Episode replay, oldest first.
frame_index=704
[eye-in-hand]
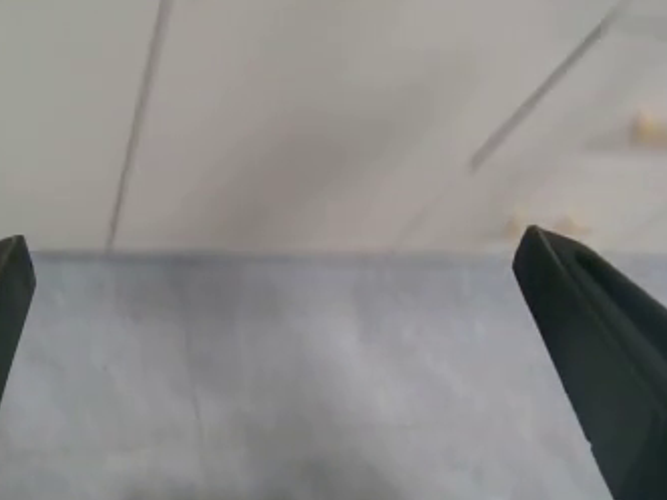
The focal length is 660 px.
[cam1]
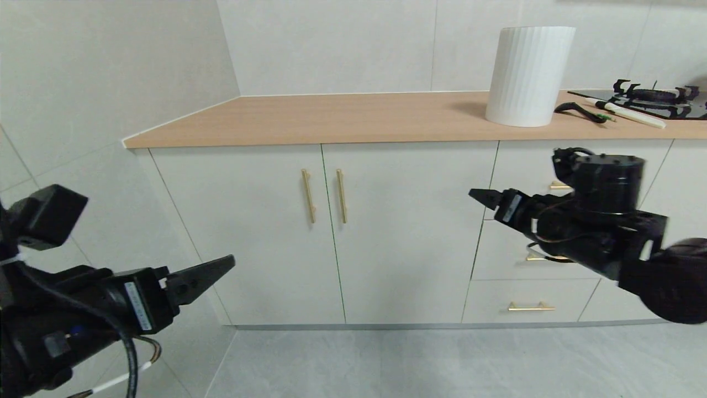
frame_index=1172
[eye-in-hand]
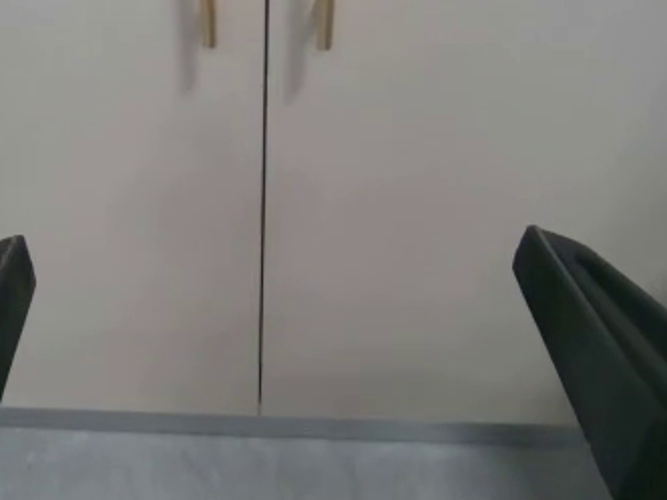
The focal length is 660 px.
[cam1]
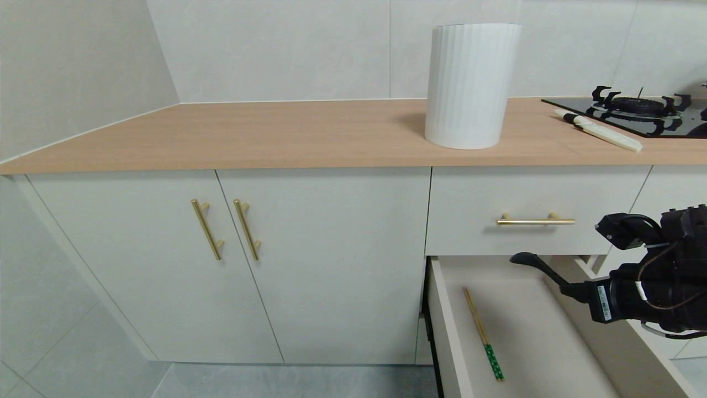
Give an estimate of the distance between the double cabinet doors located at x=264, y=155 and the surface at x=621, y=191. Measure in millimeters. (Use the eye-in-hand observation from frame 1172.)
about 305 mm
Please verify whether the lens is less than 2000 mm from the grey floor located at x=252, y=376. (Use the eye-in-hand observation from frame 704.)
yes
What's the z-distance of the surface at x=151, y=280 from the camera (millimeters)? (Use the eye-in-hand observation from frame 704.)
about 916 mm
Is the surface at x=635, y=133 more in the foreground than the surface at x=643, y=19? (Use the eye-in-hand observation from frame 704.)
no
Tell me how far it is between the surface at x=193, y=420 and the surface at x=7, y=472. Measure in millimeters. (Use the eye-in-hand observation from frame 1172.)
about 249 mm
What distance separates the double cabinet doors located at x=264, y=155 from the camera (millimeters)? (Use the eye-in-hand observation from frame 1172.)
about 543 mm
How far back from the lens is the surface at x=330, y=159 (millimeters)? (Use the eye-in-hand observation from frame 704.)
about 737 mm
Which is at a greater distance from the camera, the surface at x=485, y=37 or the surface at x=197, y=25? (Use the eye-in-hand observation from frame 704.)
the surface at x=485, y=37
